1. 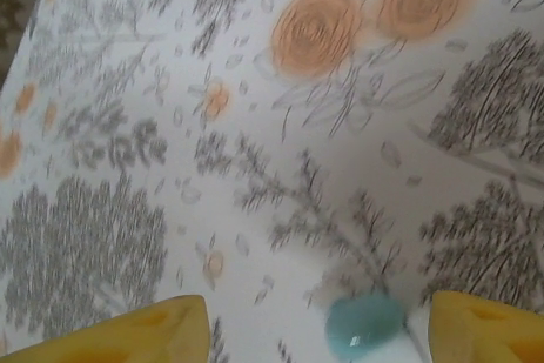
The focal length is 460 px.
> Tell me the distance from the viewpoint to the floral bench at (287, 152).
about 6.4 in
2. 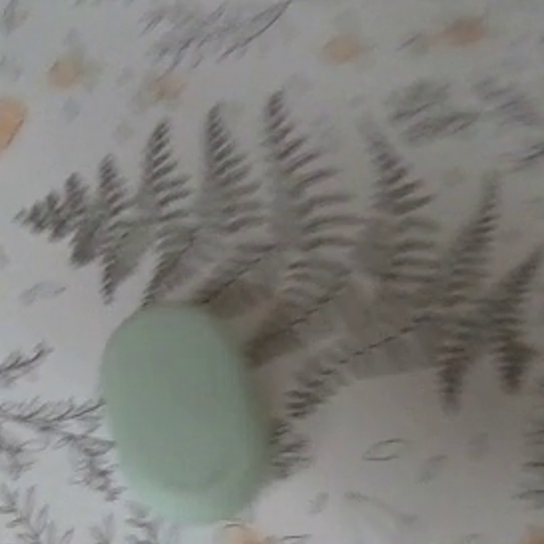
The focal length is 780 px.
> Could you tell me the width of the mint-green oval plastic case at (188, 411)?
about 1.6 in
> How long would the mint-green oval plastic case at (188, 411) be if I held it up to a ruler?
about 2.4 in
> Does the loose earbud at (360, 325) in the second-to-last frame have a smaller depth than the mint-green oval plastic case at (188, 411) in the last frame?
yes
